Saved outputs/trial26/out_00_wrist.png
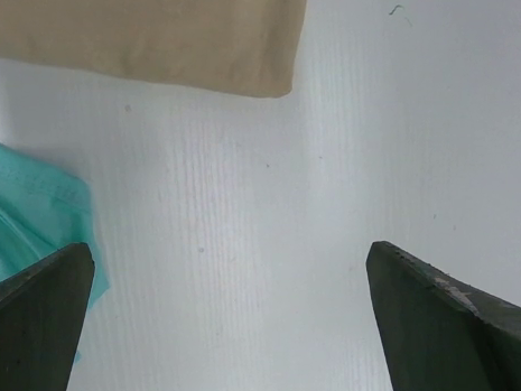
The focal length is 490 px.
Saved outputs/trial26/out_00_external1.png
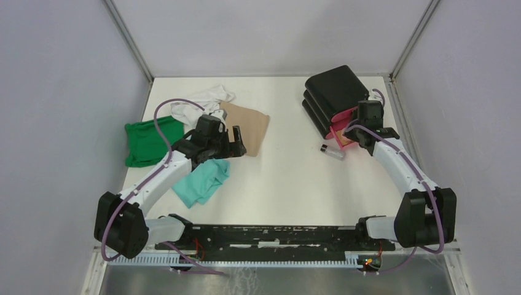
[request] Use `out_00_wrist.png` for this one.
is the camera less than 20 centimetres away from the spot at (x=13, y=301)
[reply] Yes.
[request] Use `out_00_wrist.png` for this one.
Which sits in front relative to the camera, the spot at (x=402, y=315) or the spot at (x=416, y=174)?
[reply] The spot at (x=402, y=315).
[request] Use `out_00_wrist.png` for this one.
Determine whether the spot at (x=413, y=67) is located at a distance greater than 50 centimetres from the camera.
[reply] No.
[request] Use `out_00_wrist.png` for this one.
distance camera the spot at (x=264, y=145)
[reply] Around 27.0 centimetres.
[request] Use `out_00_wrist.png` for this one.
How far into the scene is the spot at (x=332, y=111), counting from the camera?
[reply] Around 28.3 centimetres.
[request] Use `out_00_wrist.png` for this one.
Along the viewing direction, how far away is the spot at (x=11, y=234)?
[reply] Around 21.7 centimetres.
